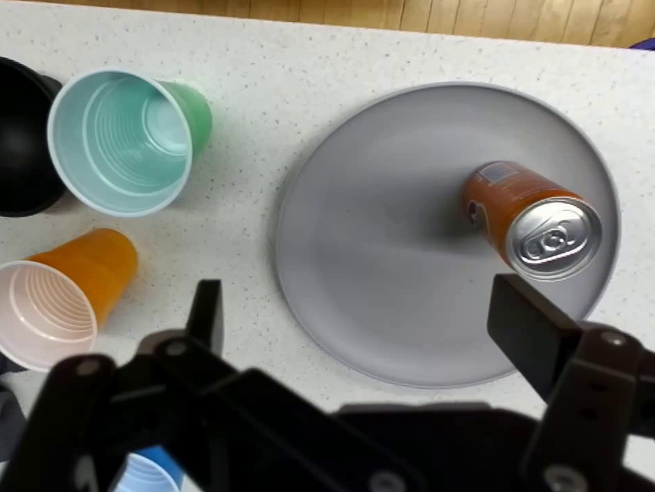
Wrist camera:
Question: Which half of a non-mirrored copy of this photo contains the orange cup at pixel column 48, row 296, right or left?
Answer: left

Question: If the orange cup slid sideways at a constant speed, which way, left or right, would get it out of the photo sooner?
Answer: left

